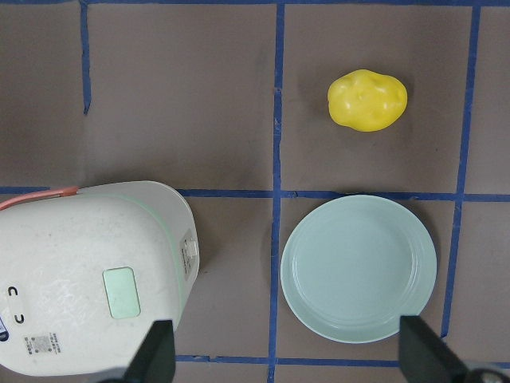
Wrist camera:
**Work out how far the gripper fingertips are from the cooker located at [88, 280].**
about 21.8 cm

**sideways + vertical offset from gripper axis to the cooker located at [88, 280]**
15.5 cm to the left, 3.1 cm down

